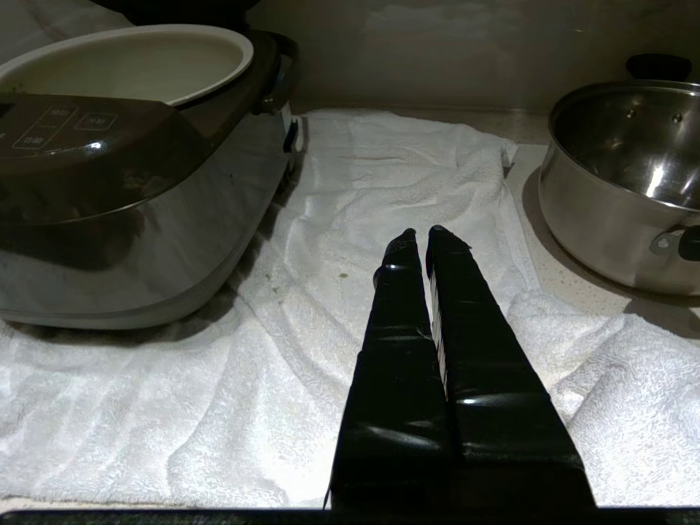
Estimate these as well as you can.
Can you estimate how far the towel @ (x=180, y=394) is from the spot at pixel (x=16, y=126)? I need it in m. Format: JSON Answer: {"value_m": 0.214}
Measured from the camera, is the spot at pixel (x=16, y=126) farther than the spot at pixel (x=330, y=270)? Format: JSON Answer: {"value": false}
closest to cam between the spot at pixel (x=250, y=475) and the towel @ (x=180, y=394)? Format: JSON Answer: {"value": "spot at pixel (x=250, y=475)"}
I'd like the distance from the camera to the spot at pixel (x=150, y=396). I need it in m. Format: JSON Answer: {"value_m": 0.382}
Compute the depth of the spot at pixel (x=68, y=59) in camera coordinates. I need it in m. Format: JSON Answer: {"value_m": 0.517}
